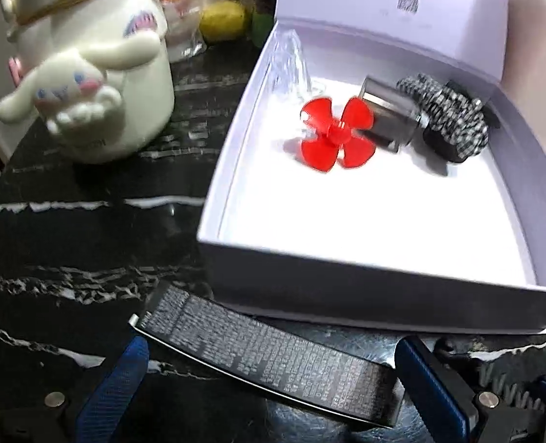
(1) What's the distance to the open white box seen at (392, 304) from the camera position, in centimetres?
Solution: Roughly 11.3 cm.
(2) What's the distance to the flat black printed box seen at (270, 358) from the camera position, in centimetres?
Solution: Roughly 10.8 cm.
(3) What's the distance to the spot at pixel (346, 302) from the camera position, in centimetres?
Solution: Roughly 11.5 cm.
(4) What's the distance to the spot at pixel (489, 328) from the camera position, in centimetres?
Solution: Roughly 13.0 cm.
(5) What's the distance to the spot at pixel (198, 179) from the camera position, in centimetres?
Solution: Roughly 18.3 cm.
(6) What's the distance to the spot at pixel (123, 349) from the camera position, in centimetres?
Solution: Roughly 8.7 cm.
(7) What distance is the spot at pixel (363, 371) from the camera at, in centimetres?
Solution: Roughly 10.9 cm.
